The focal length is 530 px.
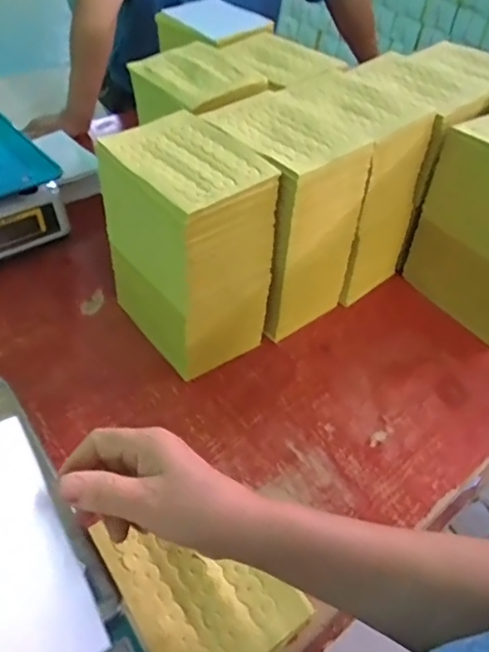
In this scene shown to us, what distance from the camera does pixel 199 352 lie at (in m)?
0.583

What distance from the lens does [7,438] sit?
1.064ft

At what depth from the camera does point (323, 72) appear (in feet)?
2.167

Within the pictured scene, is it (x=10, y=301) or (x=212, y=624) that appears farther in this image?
(x=10, y=301)

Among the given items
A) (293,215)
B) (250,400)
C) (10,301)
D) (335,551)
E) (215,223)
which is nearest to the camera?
(335,551)

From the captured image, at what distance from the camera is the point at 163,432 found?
0.361 meters

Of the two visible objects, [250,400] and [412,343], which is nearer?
[250,400]

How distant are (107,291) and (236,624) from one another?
434mm

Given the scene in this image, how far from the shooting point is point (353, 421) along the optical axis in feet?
1.935

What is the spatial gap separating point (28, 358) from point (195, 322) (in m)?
0.212

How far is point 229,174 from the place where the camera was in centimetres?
49.7

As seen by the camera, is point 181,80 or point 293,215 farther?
point 181,80

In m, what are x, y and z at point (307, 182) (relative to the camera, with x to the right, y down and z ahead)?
(0.061, -0.139, 0.512)

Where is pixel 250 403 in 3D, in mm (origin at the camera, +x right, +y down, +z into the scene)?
(7, 87, 591)

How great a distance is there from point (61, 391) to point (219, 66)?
17.28 inches

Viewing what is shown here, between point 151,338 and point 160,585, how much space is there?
0.292 m

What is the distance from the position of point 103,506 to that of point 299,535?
0.126 metres

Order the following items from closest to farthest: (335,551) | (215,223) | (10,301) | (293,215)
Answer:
(335,551), (215,223), (293,215), (10,301)

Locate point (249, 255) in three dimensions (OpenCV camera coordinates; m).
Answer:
(0.005, -0.072, 0.543)

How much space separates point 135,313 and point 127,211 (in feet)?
0.478

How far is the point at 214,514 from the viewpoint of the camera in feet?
1.092

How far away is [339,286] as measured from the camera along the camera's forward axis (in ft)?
2.244

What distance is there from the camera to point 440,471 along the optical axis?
552 millimetres
